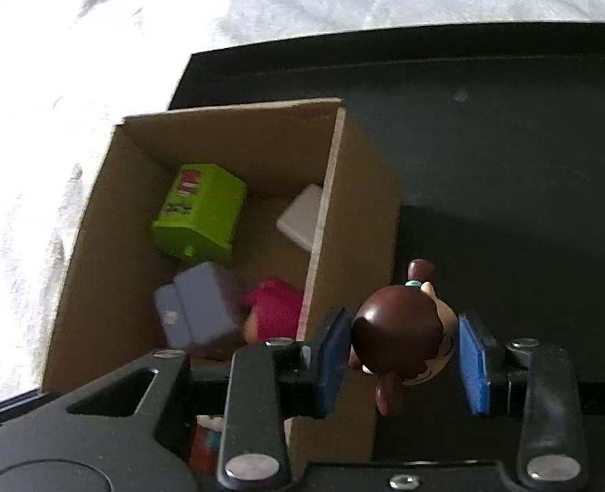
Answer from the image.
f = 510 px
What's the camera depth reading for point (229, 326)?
Approximately 27.5 centimeters.
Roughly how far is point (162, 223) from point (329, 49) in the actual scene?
Approximately 17.6 centimeters.
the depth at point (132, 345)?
Approximately 30.6 centimeters.
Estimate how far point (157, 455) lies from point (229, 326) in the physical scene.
Approximately 21.2 centimeters.
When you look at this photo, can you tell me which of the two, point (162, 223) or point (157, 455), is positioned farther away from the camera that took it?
Point (162, 223).
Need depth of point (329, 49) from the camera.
Approximately 35.5 centimeters.
